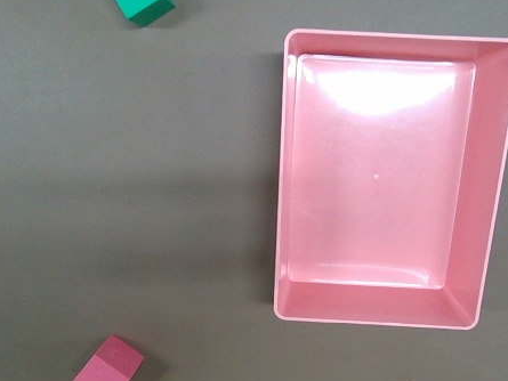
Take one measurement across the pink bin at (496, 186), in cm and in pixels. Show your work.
Physical size ≈ 32.5 cm
Edges: (389, 326), (404, 35)
Size in pixels = √((404 - 389)² + (326 - 35)²) = 291 px
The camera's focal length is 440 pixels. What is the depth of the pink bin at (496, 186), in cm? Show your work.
Distance from the camera = focal length · physical size / size in pixels = 440 · 32.5 / 291 = 49.1 cm
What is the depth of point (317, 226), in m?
0.60
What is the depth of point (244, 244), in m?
0.61
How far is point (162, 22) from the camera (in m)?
0.54
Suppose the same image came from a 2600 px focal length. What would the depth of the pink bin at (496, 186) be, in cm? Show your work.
Distance from the camera = focal length · physical size / size in pixels = 2600 · 32.5 / 291 = 290.4 cm
